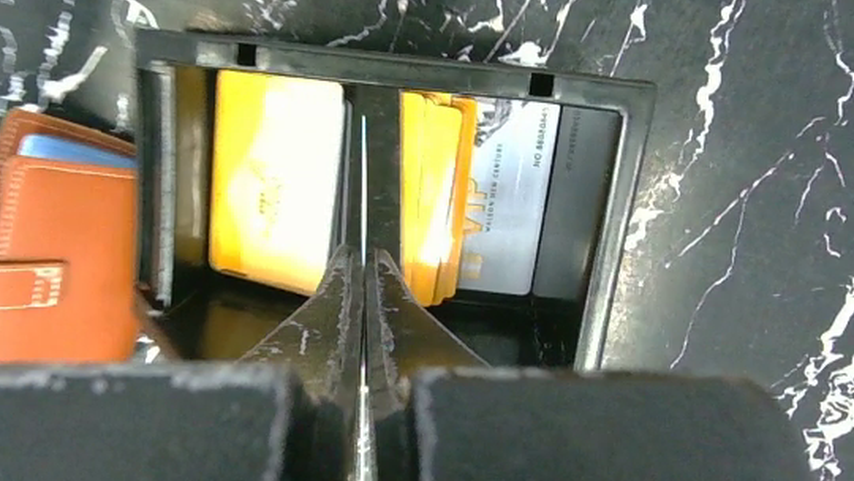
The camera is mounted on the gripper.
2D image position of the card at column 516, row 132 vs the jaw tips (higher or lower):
higher
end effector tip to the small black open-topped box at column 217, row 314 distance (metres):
0.124
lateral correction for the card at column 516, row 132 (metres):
0.061 right
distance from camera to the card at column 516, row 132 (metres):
0.255
